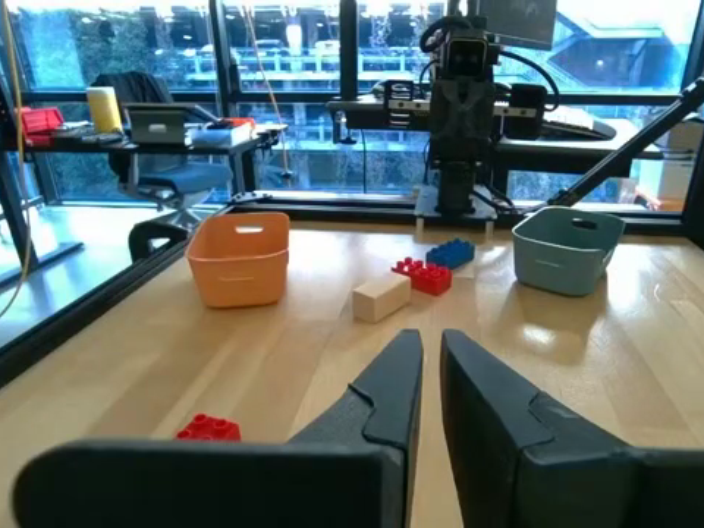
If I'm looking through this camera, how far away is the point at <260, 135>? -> Around 233.8 cm.
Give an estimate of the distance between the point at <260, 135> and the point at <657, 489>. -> roughly 243.5 cm
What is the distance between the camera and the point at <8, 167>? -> 255.4 cm or so.
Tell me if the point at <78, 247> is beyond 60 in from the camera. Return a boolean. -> true
